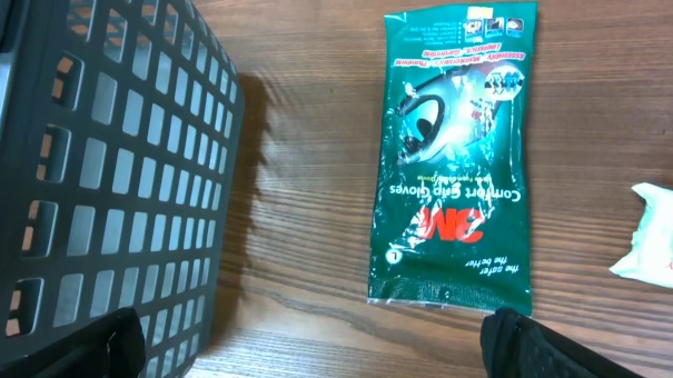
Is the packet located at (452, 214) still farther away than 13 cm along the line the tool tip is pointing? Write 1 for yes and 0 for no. 1
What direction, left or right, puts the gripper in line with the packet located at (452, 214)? right
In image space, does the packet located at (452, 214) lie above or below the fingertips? above
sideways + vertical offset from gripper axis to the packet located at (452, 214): right: 12.4 cm; down: 8.6 cm
